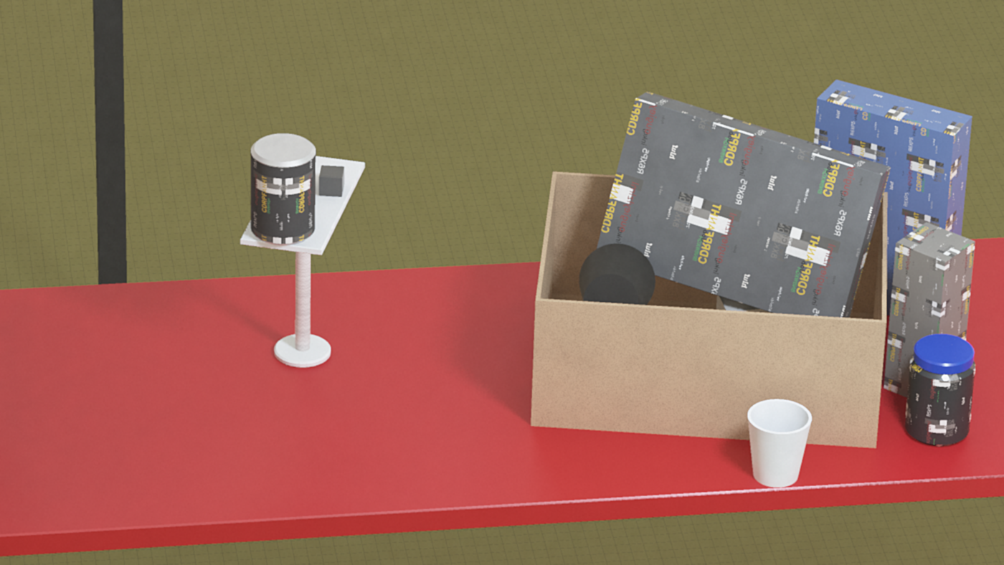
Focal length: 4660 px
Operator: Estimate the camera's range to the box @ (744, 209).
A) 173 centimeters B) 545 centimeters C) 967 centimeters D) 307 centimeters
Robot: B
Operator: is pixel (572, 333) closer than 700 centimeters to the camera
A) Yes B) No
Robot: A
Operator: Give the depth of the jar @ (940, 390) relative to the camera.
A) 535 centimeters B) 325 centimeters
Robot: A
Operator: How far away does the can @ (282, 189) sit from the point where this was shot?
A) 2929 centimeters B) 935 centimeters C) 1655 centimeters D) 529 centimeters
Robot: D
